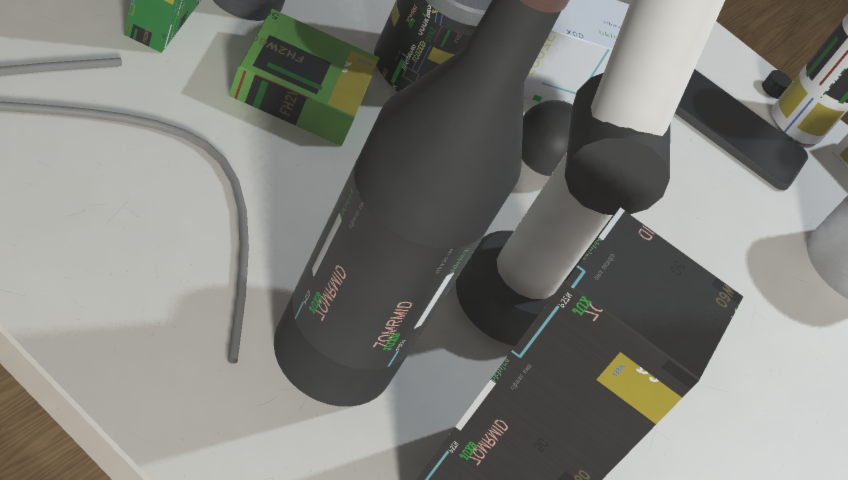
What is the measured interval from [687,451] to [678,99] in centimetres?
25.1

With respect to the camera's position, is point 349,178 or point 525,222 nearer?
point 349,178

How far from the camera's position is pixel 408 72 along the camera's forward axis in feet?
2.811

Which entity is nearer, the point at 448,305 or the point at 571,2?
the point at 448,305

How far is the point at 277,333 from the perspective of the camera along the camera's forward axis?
684mm

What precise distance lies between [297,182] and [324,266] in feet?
0.571

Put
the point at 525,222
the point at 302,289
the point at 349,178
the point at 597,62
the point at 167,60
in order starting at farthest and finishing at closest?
the point at 597,62, the point at 167,60, the point at 525,222, the point at 302,289, the point at 349,178

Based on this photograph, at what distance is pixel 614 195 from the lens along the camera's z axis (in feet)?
2.155

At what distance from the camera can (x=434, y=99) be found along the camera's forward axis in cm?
53.6

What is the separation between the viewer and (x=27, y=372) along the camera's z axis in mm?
631

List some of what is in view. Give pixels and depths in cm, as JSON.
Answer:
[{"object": "phone", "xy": [741, 132], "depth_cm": 100.2}, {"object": "ball", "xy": [546, 135], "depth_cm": 83.9}]

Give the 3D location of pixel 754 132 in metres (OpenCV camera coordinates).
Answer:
(0.287, -0.093, 1.009)

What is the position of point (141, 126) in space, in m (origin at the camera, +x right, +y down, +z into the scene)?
(-0.185, -0.074, 0.760)

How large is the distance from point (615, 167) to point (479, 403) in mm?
158

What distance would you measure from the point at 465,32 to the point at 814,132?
0.377 metres

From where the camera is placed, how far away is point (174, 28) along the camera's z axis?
2.669 feet

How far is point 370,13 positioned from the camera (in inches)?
36.56

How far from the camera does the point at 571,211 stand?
26.95 inches
